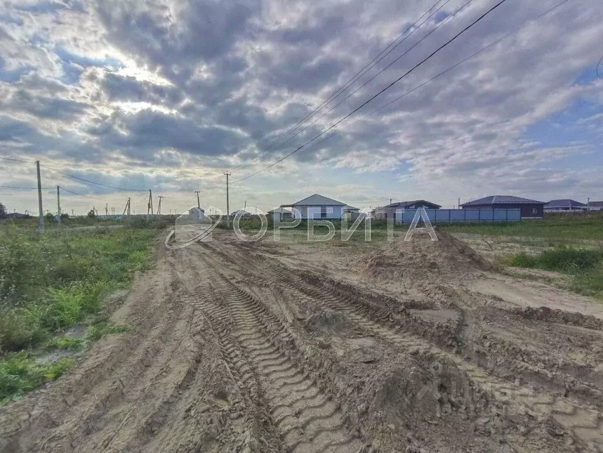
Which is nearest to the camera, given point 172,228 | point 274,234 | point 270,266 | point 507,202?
point 270,266

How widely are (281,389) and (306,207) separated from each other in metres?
48.2

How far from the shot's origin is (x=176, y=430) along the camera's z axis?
268 cm

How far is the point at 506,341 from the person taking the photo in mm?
4309

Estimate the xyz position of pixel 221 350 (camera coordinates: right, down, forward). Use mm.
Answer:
(-1068, 1647, 4234)

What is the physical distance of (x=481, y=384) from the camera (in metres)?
3.33

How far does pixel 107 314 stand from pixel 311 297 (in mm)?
4058

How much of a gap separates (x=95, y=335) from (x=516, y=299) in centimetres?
782

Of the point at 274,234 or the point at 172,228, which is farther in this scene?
the point at 172,228

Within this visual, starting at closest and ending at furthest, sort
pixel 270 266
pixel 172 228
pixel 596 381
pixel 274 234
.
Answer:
pixel 596 381
pixel 270 266
pixel 274 234
pixel 172 228

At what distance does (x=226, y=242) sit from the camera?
2052cm

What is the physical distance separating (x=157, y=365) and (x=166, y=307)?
9.26ft

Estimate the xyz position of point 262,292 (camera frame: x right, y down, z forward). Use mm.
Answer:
(-909, 1525, 7398)

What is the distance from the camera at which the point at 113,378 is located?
3629 millimetres

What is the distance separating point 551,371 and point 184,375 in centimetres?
412

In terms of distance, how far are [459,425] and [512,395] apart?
0.87 meters

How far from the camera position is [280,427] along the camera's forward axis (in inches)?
108

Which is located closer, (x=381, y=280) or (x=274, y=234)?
(x=381, y=280)

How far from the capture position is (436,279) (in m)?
8.09

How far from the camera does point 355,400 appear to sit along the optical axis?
297 centimetres

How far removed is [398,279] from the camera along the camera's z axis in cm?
830

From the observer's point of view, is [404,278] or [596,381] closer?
[596,381]

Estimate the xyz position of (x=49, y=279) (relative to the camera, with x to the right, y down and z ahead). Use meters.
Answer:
(-6.16, 1.30, 7.77)
